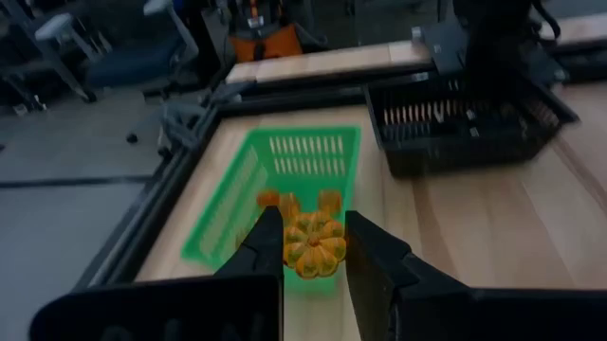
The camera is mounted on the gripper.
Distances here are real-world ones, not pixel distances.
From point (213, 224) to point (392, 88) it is 23.1 cm.
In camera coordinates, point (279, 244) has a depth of 7.6 cm.
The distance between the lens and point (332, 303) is 22.4 cm.
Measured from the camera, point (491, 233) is 23.8 cm away.
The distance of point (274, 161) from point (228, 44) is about 278.1 cm.
